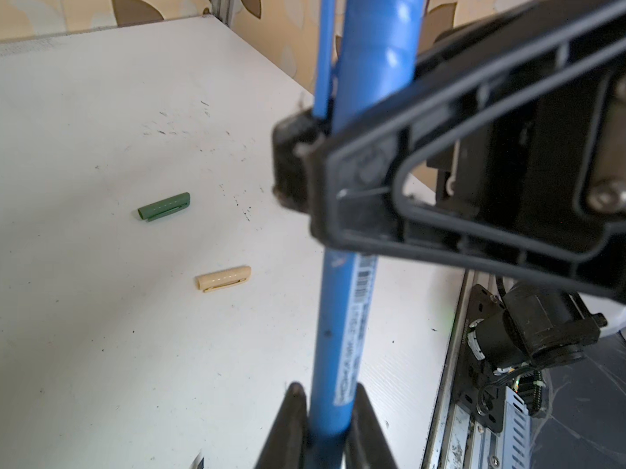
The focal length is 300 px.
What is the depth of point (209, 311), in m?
0.308
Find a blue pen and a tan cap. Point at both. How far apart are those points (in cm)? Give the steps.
Blue pen: pixel (332, 334), depth ≈ 6.5 cm
Tan cap: pixel (223, 279), depth ≈ 32.5 cm
Difference across the image ≈ 11.9 cm
Depth difference = 32.5 - 6.5 = 26.0 cm
Total distance = √(difference across the image² + depth difference²) = √(11.9² + 26.0²) = 28.6 cm
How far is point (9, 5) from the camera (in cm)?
39.6
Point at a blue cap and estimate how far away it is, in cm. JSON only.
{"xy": [376, 36], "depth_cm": 4.5}
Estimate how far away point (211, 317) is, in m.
0.306
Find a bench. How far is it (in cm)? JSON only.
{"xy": [41, 334], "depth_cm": 24.6}
